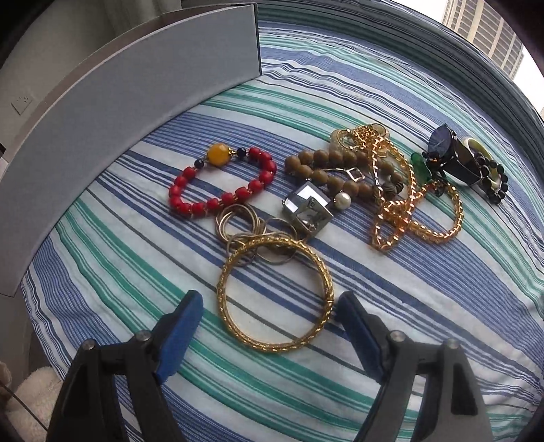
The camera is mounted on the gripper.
**Question:** For this image, determine the depth of the striped cloth seen at (135, 272). In centimetres, please. Reply in plain English.
**Answer:** Somewhere near 12.4 centimeters.

**Question:** At what distance from the camera does the point at (237, 370) appear, in centimetres? Reply in plain English.
**Answer:** Roughly 10.0 centimeters from the viewpoint.

**Question:** So which is further, the point at (350, 169) or the point at (178, 382)? Reply in plain English.
**Answer:** The point at (350, 169) is more distant.

**Question:** So is the point at (310, 216) further from the camera than 30 centimeters, would you say? Reply YES or NO.
**Answer:** NO.

